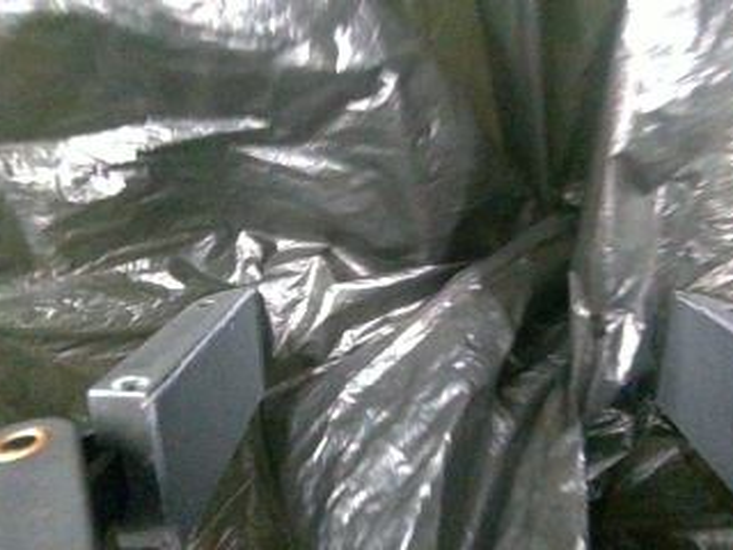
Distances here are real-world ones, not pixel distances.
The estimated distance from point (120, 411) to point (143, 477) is 0.9 cm.
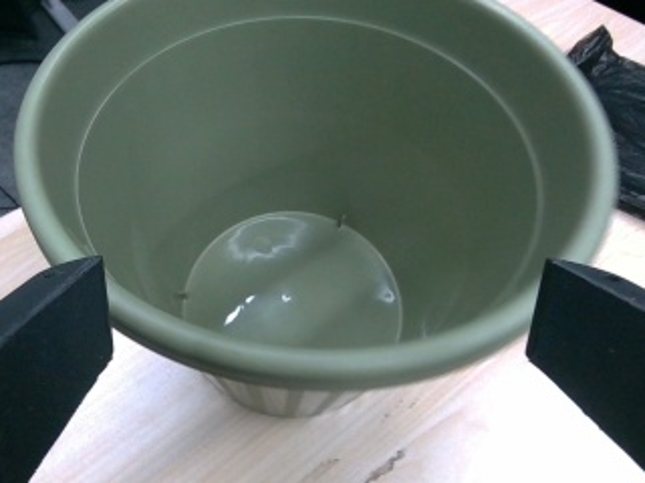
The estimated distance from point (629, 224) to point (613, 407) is 39.3 cm.
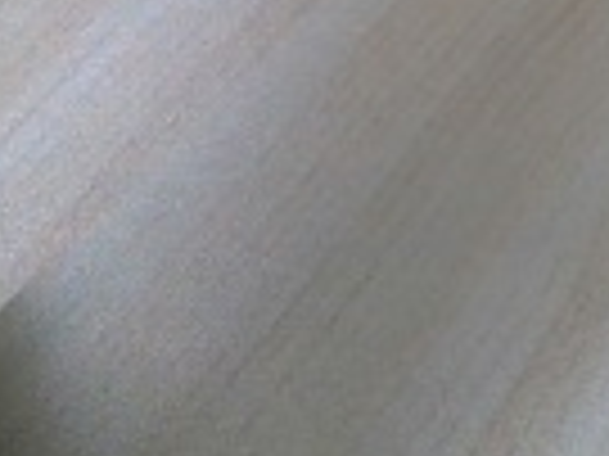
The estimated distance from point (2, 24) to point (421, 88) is 5.1 cm.
